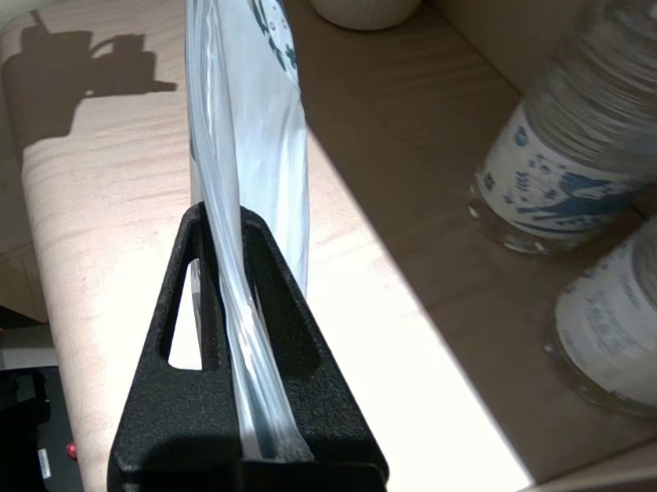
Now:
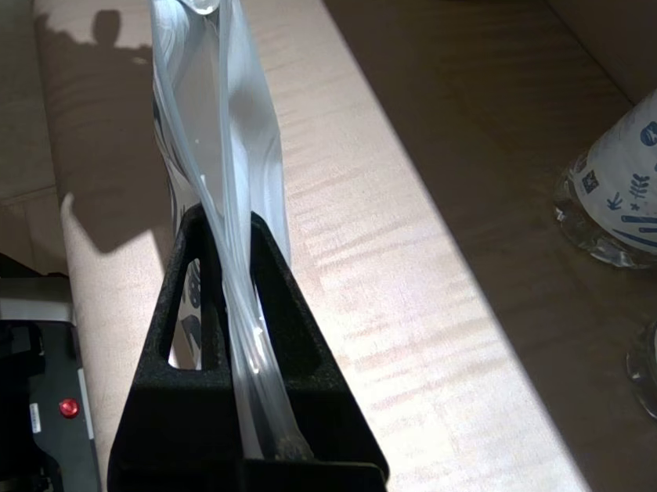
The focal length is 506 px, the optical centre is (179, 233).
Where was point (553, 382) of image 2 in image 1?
[479, 362]
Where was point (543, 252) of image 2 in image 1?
[464, 247]
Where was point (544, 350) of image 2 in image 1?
[470, 334]
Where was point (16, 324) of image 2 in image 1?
[20, 372]
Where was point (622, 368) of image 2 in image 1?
[538, 343]
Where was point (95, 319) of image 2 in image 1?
[70, 347]
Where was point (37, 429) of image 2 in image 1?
[46, 474]
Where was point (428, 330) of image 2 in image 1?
[365, 327]
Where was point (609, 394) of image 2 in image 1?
[529, 368]
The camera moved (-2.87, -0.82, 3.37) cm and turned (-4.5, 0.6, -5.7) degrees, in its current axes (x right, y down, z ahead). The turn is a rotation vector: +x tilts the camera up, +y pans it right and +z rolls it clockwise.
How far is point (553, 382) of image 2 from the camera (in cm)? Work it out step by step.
In image 1: (479, 362)
Lens distortion: small
With the camera's turn undone = (479, 362) rotated by (4.5, -0.6, 5.7) degrees = (454, 348)
Disparity in x = 454 - 553 = -99 px
Pixels from centre = 454 - 179 = 275 px
Depth = (focal length × move right - pixels from centre × move ahead) / disparity = (506 × (-2.87) - 275 × 3.37) / (-99) = (-1452.22 - 926.75) / (-99) = -2378.97 / (-99) = 24.0 cm
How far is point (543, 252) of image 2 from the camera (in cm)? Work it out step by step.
In image 1: (464, 247)
Lens distortion: small
With the camera's turn undone = (464, 247) rotated by (4.5, -0.6, 5.7) degrees = (456, 235)
Disparity in x = 456 - 543 = -87 px
Pixels from centre = 456 - 179 = 277 px
Depth = (focal length × move right - pixels from centre × move ahead) / disparity = (506 × (-2.87) - 277 × 3.37) / (-87) = (-1452.22 - 933.49) / (-87) = -2385.71 / (-87) = 27.4 cm
